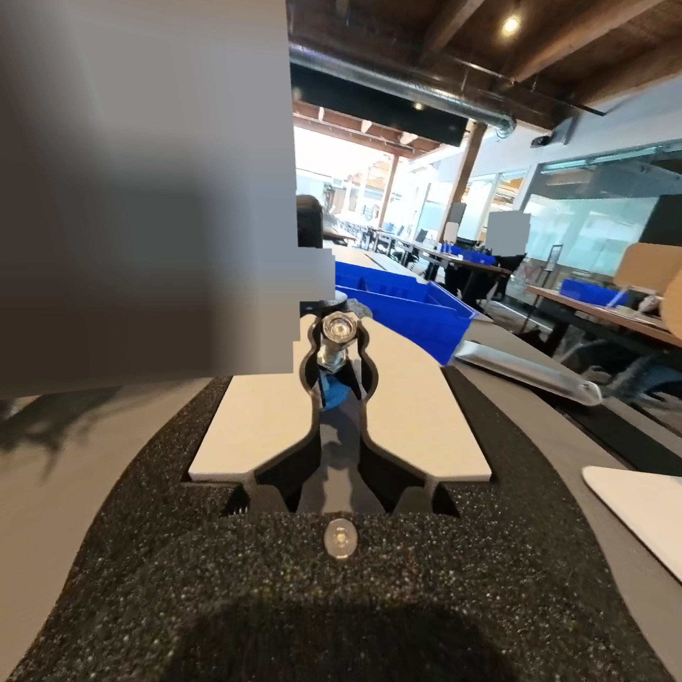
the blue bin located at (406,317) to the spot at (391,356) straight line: 30.9 cm
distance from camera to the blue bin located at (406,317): 39.6 cm
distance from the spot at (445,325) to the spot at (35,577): 41.9 cm
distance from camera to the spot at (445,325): 40.2 cm
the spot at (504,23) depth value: 346.3 cm
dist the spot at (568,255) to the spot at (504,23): 304.7 cm
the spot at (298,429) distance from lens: 7.2 cm
